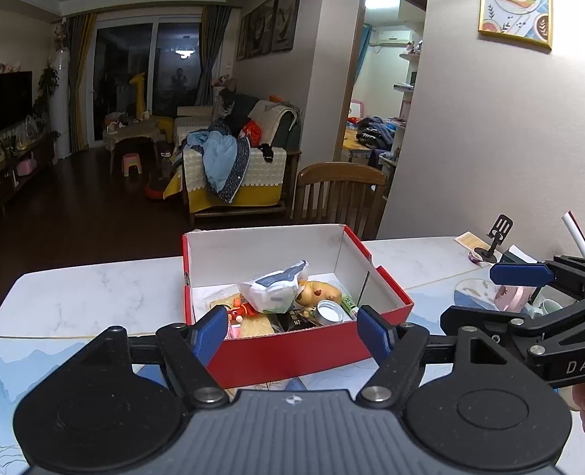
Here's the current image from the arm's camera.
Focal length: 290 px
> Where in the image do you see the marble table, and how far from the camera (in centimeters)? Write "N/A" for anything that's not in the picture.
column 86, row 293, 40.0 centimeters
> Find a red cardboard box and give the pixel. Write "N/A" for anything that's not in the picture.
column 296, row 356
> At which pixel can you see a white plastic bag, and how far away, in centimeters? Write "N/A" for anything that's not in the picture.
column 275, row 289, 35.0 centimeters
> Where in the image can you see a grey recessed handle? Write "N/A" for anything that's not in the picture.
N/A
